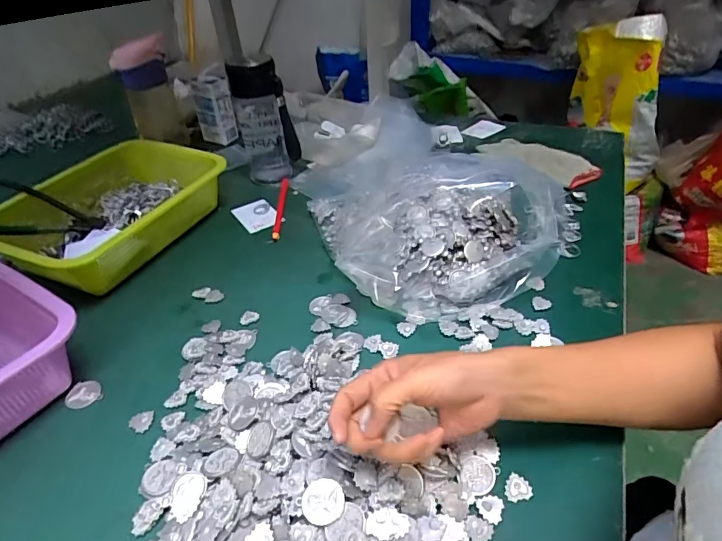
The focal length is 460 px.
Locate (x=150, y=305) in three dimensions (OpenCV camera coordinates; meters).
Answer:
(-0.248, 0.041, 0.561)

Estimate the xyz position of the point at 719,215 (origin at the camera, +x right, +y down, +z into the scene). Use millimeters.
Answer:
(1205, -186, 1471)

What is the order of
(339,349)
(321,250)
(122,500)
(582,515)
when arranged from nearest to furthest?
(582,515), (122,500), (339,349), (321,250)

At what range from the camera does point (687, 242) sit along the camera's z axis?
60.70 inches

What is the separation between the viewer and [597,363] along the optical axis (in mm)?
331

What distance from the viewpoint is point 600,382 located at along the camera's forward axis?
12.92 inches

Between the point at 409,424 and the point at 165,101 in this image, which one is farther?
the point at 165,101

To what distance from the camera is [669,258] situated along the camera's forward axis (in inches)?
64.13

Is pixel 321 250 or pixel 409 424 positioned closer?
pixel 409 424

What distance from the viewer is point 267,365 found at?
1.508ft

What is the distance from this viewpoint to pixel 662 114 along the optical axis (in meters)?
1.48

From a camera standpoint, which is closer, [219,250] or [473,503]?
[473,503]

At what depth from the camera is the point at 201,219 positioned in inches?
26.53

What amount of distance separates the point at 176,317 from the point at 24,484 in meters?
0.20

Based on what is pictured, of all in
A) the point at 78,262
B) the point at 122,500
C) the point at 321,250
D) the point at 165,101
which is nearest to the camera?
the point at 122,500

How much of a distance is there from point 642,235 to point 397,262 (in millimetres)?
1497

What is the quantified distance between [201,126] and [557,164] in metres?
0.65

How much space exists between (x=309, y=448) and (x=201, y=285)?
276 millimetres

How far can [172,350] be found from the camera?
1.608 ft

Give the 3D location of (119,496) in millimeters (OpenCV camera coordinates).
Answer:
(-190, 179, 377)

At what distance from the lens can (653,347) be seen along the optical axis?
0.34m

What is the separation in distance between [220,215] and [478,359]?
0.50 m

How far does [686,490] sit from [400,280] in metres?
0.32
